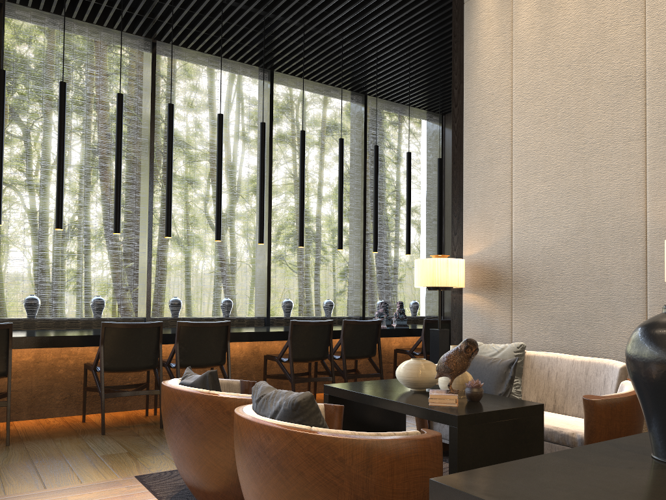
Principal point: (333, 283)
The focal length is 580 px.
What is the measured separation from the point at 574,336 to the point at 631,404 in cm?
97

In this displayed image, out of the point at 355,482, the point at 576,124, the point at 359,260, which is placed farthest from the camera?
the point at 359,260

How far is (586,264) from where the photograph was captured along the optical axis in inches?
143

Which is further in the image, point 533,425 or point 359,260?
point 359,260

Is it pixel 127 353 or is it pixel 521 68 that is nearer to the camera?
pixel 521 68

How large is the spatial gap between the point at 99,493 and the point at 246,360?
288 cm

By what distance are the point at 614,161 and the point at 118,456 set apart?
141 inches

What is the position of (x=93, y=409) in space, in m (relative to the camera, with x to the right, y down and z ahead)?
(-2.07, 1.08, 4.98)

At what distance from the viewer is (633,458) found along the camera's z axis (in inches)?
69.4

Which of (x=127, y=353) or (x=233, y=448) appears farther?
(x=127, y=353)

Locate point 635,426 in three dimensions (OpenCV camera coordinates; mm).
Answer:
(1465, 690, 2787)

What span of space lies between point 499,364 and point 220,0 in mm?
4441

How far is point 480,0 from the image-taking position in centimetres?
444

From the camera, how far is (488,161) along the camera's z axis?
14.2 feet

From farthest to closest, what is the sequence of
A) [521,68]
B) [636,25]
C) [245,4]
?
1. [245,4]
2. [521,68]
3. [636,25]

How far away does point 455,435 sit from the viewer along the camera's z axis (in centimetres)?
242

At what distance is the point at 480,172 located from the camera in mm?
4395

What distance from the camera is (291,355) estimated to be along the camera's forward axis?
517 cm

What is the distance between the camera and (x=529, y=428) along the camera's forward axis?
2.67 meters

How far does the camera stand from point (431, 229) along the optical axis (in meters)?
9.12

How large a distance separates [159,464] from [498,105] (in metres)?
3.41

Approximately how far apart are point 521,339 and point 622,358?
0.73m

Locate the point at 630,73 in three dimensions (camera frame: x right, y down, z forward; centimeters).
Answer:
(178, -125, 344)
